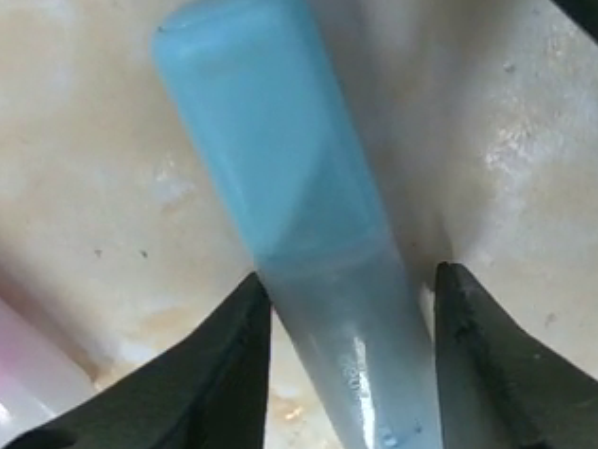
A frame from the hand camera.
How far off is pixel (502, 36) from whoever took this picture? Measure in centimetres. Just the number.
12.8
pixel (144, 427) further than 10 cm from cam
No
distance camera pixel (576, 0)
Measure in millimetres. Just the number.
104
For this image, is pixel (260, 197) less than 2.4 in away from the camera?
No
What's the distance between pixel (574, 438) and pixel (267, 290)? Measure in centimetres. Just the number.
7.0
